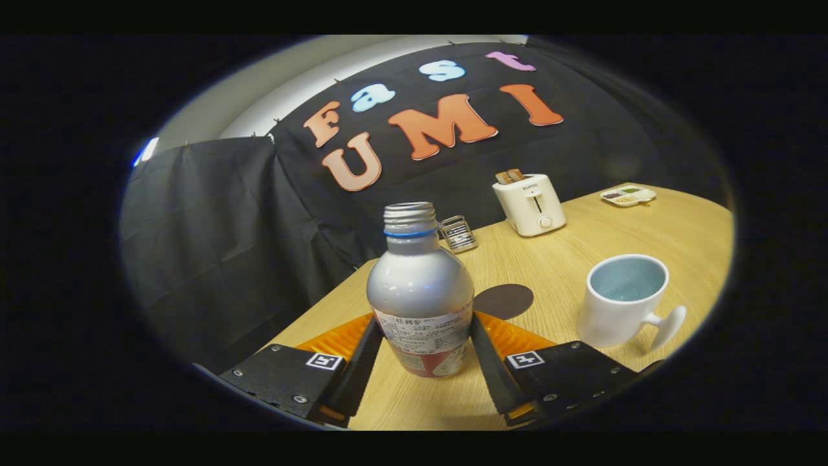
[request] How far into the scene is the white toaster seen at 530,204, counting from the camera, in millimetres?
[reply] The camera is separated from the white toaster seen at 530,204 by 407 mm.
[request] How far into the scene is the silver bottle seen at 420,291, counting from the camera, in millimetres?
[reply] The camera is separated from the silver bottle seen at 420,291 by 100 mm.
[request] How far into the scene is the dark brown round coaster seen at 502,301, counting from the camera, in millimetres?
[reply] The camera is separated from the dark brown round coaster seen at 502,301 by 265 mm.
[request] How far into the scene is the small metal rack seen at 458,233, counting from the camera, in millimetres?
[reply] The camera is separated from the small metal rack seen at 458,233 by 518 mm.
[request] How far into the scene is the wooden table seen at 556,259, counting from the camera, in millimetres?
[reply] The camera is separated from the wooden table seen at 556,259 by 295 mm.
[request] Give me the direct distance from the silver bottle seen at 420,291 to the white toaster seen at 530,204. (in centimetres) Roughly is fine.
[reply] The direct distance between the silver bottle seen at 420,291 and the white toaster seen at 530,204 works out to 41 cm.
